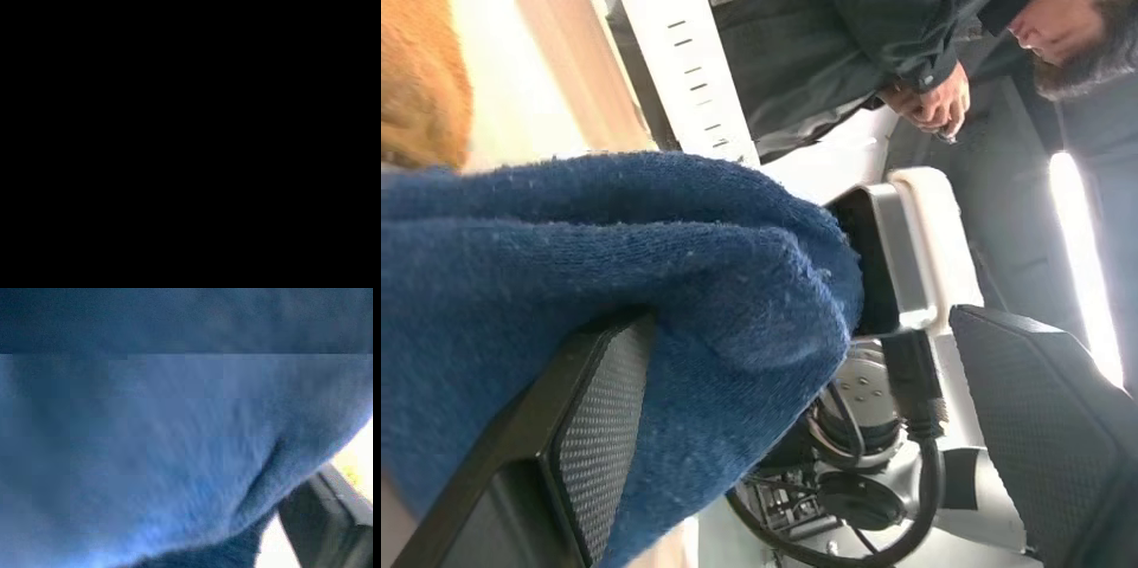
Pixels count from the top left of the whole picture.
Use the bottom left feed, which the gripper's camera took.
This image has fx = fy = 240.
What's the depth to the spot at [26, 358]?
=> approx. 5.0 cm
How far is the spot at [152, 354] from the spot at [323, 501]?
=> approx. 6.1 cm
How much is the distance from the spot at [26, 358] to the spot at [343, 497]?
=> approx. 8.7 cm
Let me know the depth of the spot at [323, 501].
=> approx. 6.7 cm
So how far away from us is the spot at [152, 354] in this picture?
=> approx. 5.5 cm
